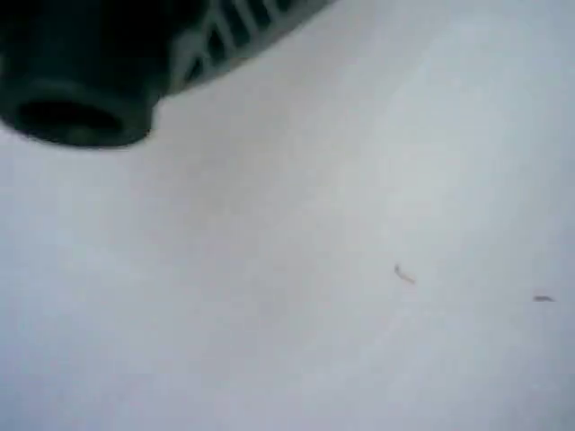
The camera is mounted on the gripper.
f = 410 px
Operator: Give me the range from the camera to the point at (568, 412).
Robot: 20.9cm
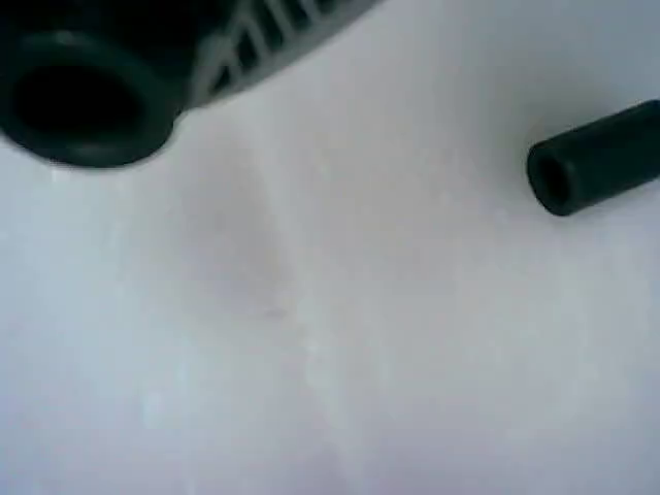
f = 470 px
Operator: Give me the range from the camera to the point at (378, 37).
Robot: 21.9cm
